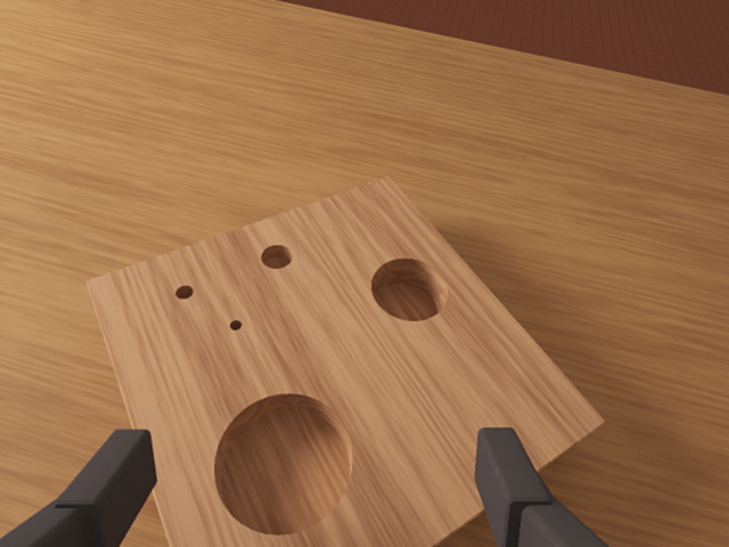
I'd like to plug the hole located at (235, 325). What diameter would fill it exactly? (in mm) 4
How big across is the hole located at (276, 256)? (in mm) 12
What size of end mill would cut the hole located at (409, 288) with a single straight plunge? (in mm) 29
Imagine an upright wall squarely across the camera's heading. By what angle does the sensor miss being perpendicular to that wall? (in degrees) 38
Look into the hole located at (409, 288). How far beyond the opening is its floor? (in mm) 17
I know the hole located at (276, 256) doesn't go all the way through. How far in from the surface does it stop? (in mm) 7
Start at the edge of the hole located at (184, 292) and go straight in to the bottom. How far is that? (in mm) 7
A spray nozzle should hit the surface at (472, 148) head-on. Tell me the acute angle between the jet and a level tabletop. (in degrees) 90
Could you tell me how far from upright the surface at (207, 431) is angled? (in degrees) 90
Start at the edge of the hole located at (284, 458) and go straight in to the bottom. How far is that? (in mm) 13
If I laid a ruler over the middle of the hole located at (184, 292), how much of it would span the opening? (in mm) 6
